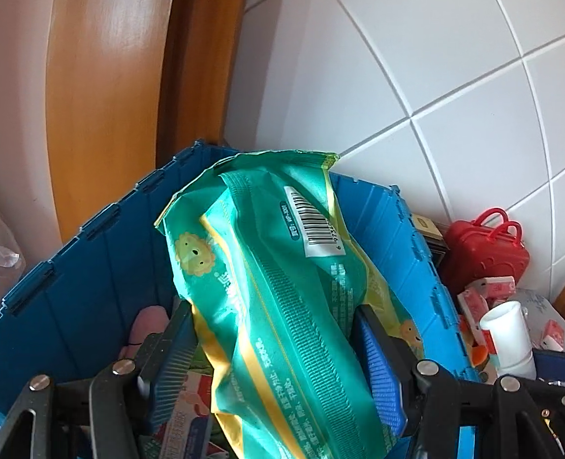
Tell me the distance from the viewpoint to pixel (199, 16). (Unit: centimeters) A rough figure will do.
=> About 46 centimeters from the camera.
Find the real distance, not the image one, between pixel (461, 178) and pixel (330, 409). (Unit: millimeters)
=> Just about 829 millimeters.
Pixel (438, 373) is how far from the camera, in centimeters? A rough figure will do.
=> About 7 centimeters from the camera.
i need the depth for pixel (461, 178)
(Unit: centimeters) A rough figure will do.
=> I'd estimate 73 centimeters.
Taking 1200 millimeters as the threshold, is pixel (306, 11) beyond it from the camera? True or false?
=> false
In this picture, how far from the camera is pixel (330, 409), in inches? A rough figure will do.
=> The depth is 3 inches.
